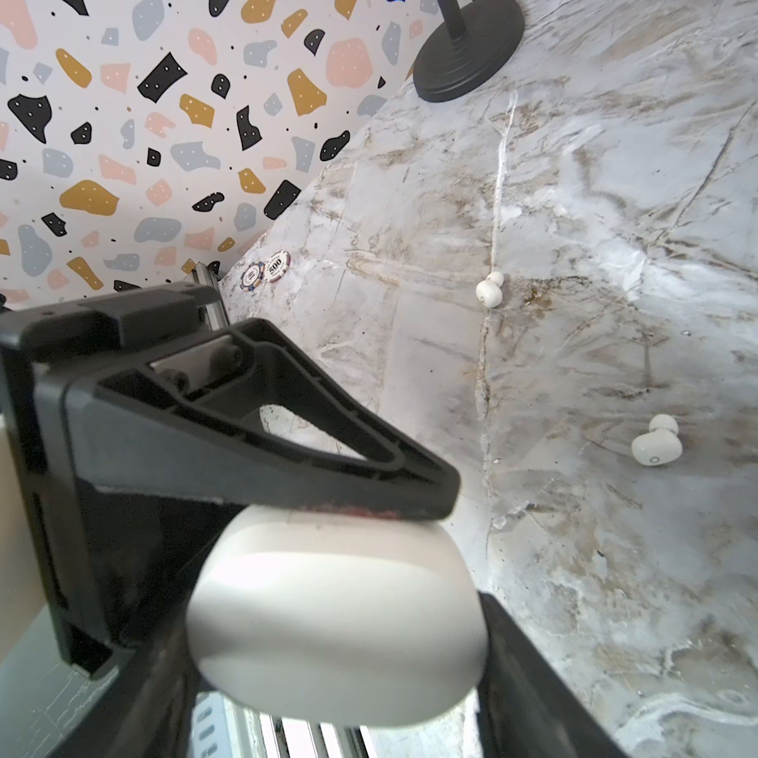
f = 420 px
**What is the real-world size of the white charging case at its longest? Answer in millimeters. Tell me briefly.**
About 58 millimeters, I think.

**Edge to edge, how wide is the white charging case? Answer in millimeters. Answer in a sentence.**
I'd say 40 millimeters.

**Tell me how far into the scene the white charging case sits, measured from the camera. Answer in millimeters. Answer in a sentence.**
The depth is 80 millimeters.

